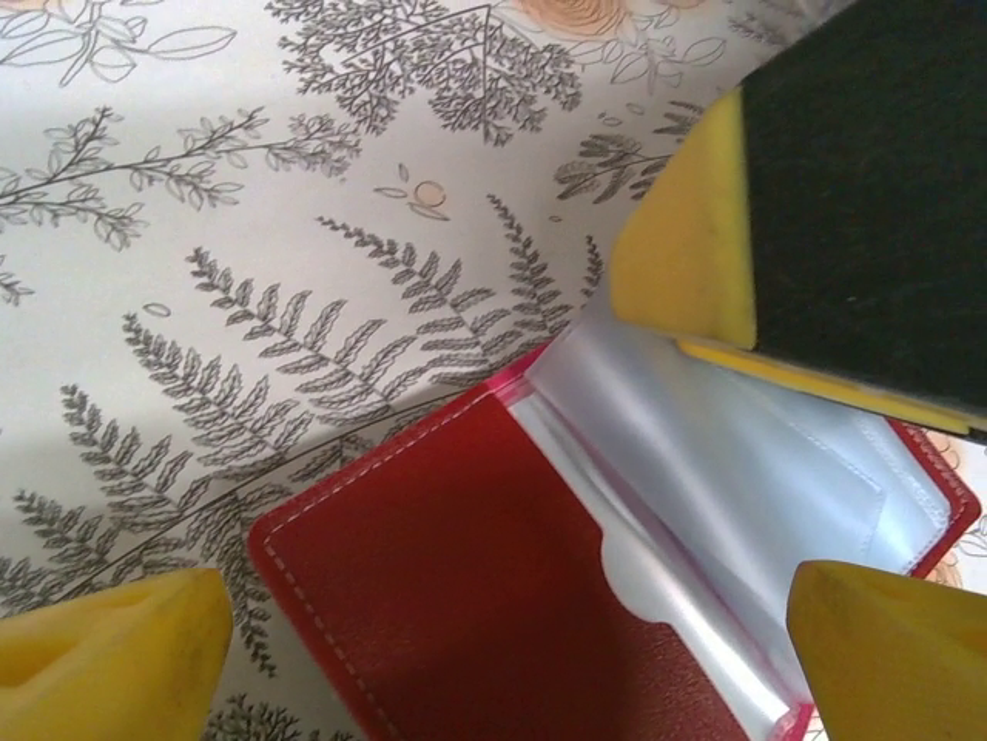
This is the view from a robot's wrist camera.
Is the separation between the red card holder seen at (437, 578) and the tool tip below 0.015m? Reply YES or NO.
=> NO.
